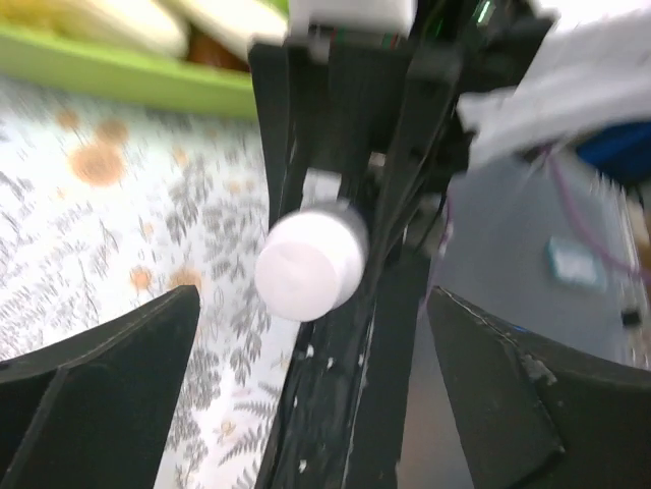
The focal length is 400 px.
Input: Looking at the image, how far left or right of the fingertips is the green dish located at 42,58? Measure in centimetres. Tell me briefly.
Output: Probably 22.9 cm to the left.
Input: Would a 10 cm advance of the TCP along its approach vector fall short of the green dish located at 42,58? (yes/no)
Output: yes
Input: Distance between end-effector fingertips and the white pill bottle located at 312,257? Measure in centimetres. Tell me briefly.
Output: About 2.2 cm.
